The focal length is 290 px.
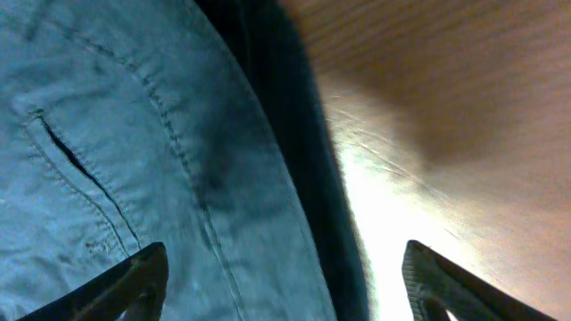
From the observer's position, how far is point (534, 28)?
0.288 ft

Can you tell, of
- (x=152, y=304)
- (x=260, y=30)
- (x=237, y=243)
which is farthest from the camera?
(x=237, y=243)

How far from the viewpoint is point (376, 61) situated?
104mm

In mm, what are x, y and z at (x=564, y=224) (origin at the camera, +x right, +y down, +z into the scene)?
(101, 23, 103)

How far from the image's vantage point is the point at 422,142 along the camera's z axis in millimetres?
108

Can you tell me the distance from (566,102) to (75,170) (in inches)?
8.64

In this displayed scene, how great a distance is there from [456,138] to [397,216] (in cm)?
3.8

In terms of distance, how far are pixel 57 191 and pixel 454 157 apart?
8.18 inches

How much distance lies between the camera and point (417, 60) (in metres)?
0.100

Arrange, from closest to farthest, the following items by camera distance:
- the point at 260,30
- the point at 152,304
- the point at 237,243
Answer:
the point at 152,304 < the point at 260,30 < the point at 237,243

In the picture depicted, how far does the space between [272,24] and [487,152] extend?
0.300 feet

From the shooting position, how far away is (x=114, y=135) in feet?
0.485

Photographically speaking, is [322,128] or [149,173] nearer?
[322,128]

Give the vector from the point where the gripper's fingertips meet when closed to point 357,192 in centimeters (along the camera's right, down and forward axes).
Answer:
(3.2, -2.1, 2.7)

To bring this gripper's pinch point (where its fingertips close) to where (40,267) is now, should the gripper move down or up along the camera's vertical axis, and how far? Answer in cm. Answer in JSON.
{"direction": "down", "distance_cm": 3.4}

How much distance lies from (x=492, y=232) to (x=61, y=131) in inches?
8.23

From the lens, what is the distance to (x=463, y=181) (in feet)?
0.354

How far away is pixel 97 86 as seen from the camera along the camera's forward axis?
0.459ft

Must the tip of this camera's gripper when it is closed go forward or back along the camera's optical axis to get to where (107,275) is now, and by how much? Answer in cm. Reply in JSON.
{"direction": "back", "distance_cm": 2.3}

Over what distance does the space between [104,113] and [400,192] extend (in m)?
0.144

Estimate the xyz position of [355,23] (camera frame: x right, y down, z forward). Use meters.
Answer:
(0.026, -0.048, 0.102)

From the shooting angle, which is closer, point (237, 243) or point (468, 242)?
point (468, 242)

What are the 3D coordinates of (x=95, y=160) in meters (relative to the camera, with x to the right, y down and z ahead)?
(-0.101, 0.001, 0.155)

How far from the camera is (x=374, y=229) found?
0.412 ft

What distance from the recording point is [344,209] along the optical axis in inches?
4.98

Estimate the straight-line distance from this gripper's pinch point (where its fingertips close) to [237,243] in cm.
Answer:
4.7

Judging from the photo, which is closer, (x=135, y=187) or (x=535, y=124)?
(x=535, y=124)
